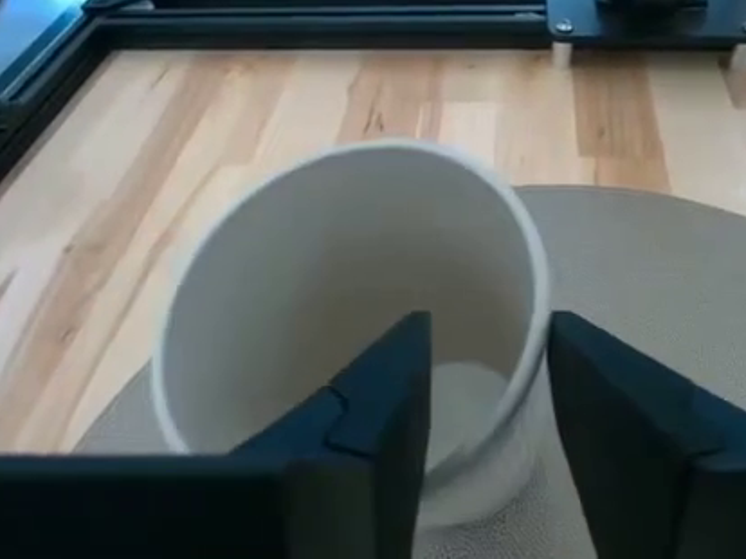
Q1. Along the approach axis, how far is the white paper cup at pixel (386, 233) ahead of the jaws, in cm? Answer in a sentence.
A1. For the fingertips to be even with the white paper cup at pixel (386, 233), the arm must advance 4.2 centimetres.

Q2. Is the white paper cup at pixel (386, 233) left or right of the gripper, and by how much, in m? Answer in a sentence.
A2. For the fingers to line up with the white paper cup at pixel (386, 233), the hand should shift 0.024 metres left.

